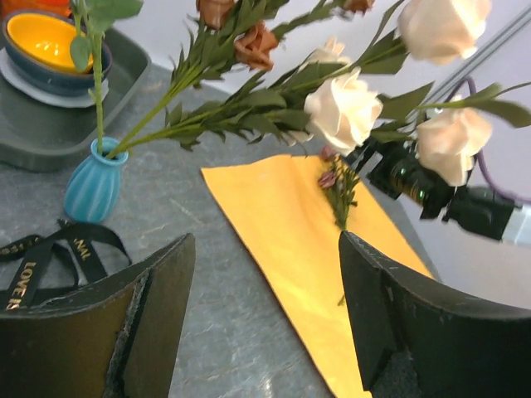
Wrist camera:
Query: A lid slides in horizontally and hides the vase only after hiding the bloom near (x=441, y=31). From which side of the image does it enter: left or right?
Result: Right
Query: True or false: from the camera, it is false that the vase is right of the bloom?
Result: True
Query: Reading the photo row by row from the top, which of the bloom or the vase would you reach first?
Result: The bloom
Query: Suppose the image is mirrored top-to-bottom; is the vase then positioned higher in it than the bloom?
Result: Yes
